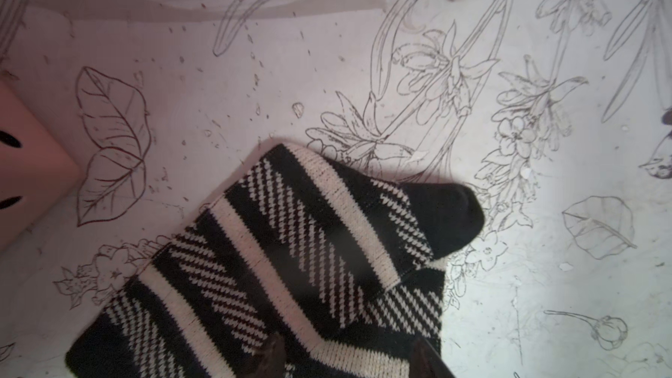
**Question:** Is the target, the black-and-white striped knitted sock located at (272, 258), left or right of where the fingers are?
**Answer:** left

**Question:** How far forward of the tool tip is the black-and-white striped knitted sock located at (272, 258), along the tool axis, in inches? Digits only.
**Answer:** 1.0

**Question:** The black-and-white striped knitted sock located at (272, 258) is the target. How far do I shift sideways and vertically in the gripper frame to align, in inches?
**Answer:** left: 1.3, up: 0.8

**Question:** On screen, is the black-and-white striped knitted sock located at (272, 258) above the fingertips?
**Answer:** yes

